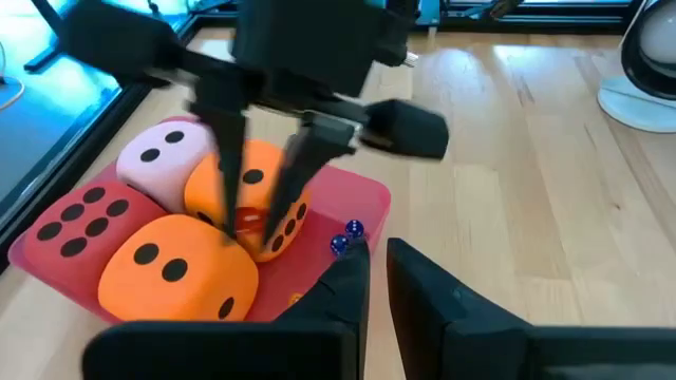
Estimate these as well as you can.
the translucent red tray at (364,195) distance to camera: 35cm
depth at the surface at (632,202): 34cm
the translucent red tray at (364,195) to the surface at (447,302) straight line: 28cm
